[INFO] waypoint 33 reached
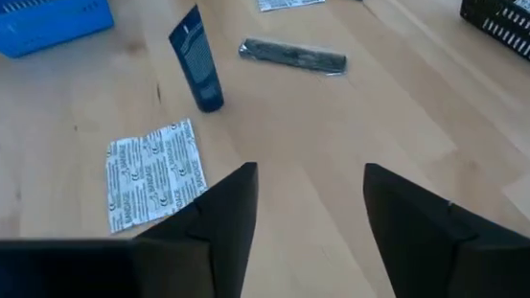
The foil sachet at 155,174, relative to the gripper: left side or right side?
left

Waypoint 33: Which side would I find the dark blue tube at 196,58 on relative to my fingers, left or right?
left

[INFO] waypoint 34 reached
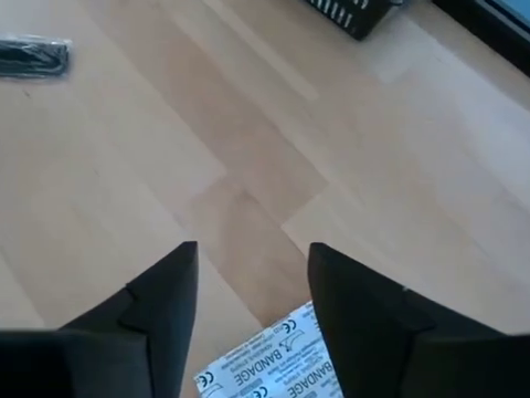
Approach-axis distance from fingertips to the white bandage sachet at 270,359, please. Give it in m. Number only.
0.057

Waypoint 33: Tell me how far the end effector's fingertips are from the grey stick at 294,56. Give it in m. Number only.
0.274

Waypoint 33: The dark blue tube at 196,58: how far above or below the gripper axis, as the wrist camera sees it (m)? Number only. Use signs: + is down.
-0.014

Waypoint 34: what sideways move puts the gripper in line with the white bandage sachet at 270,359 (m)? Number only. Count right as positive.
0.016

